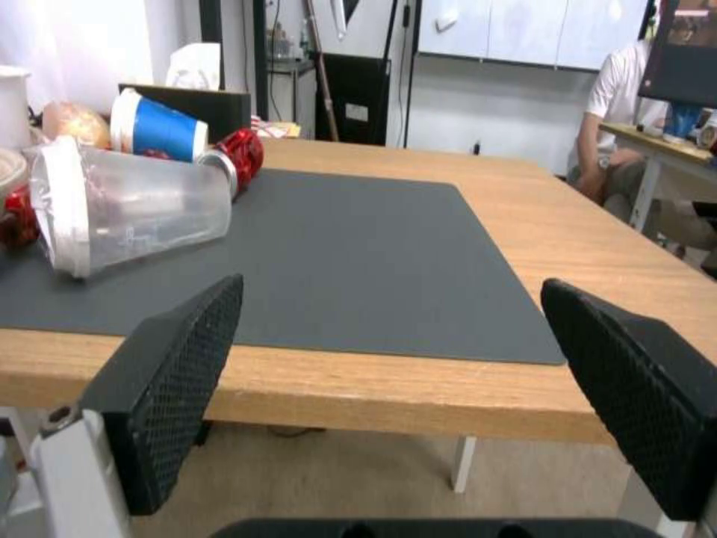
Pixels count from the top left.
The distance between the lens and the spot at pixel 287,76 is 176.2 cm.
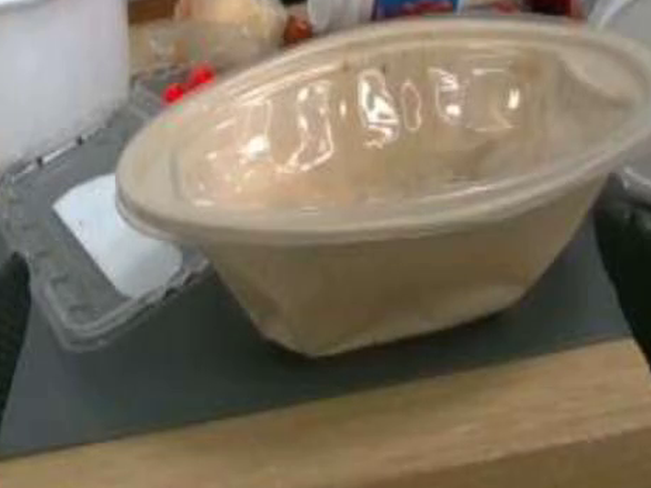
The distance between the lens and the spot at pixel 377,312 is 23.3 cm.
